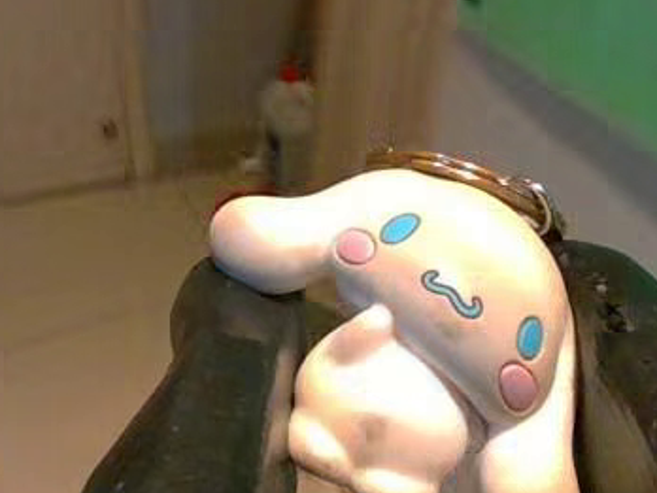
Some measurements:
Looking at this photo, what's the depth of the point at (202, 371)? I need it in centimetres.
That's 7.2 centimetres.
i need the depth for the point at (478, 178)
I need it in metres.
About 0.088 metres.
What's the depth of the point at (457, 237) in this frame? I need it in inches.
Roughly 3.2 inches.
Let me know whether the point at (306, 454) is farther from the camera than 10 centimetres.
nope
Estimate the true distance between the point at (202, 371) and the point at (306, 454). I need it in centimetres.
They're about 1.5 centimetres apart.
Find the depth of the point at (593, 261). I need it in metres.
0.086 metres or so.
